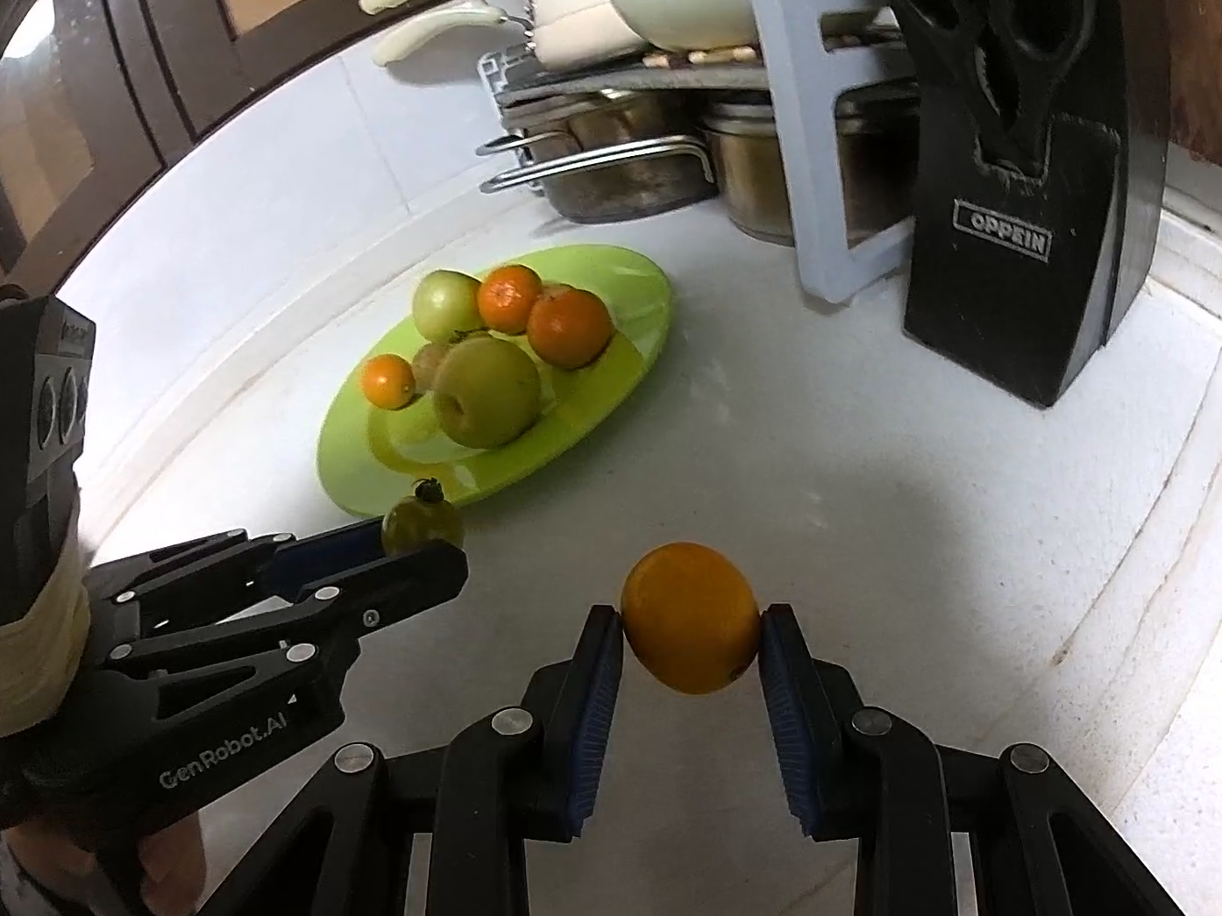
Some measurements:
Question: For a 4.9cm opening, is the orange at (689,608) narrow enough? Return a boolean.
Answer: True

Question: Depth to the green plate at (372,454), please.
Answer: 25.6cm

Question: Need the farther of the orange at (689,608) and the black knife block at (1025,273) from the camera.
Answer: The black knife block

